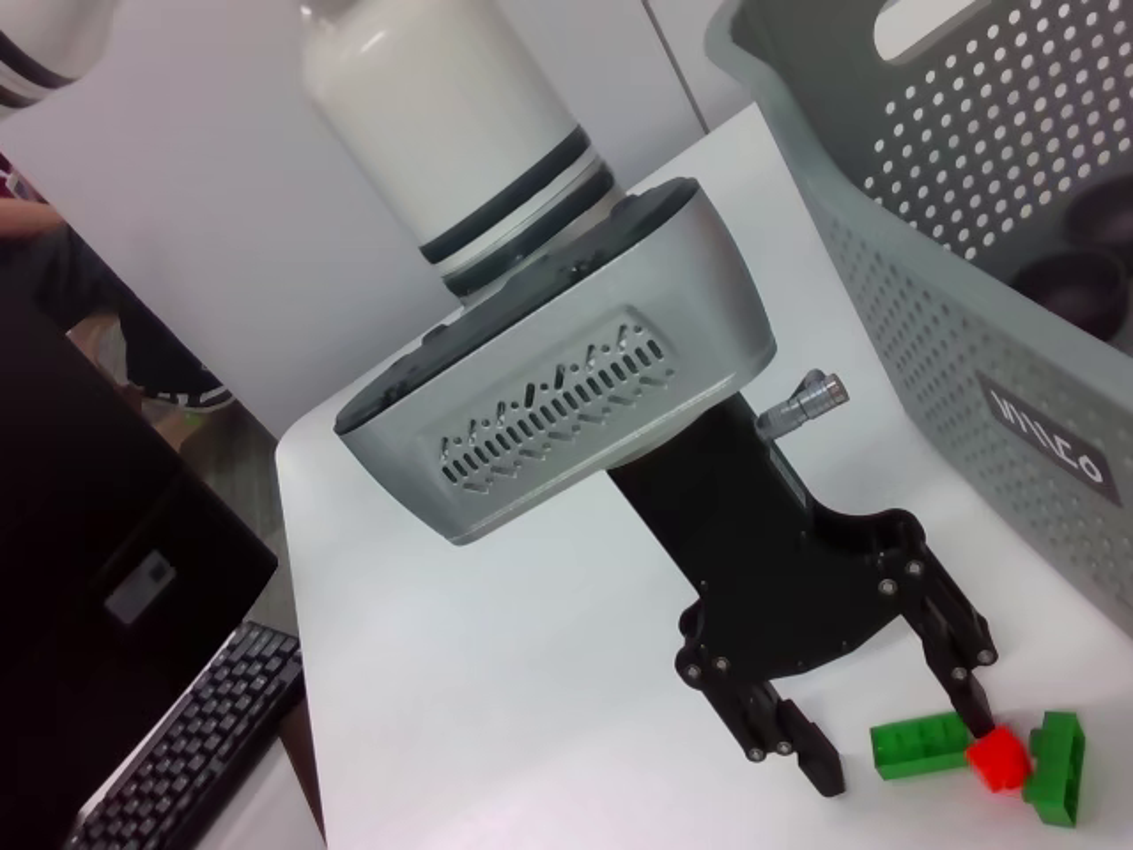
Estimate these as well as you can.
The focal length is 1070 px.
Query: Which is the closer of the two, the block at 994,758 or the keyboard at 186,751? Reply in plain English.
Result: Going with the block.
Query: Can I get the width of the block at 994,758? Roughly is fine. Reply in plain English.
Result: roughly 17 mm
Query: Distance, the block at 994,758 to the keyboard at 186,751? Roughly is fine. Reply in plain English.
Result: They're about 691 mm apart.
